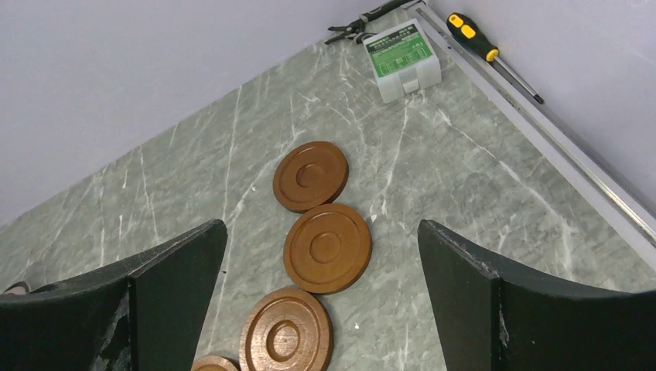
What lateral offset separates the yellow-handled screwdriver near (483, 47) from the gripper's fingertips (cm)? Reply in plain English. -> The arm's lateral step to align the jaws with the yellow-handled screwdriver near (483, 47) is 21.1 centimeters right.
How far must the end effector move forward until its tips are level with the green label near (404, 57) (cm)? Reply in plain English. -> To be level with the green label near (404, 57), the gripper must still advance 34.5 centimeters.
If I'm looking through this camera, how far away is the yellow-handled screwdriver near (483, 47) (cm)? Reply in plain English. -> Seen from the camera, the yellow-handled screwdriver near (483, 47) lies at a depth of 46.1 centimeters.
The green label near (404, 57): left or right of the hand? Reply in plain English. -> The lateral correction needed for the green label near (404, 57) is to the right.
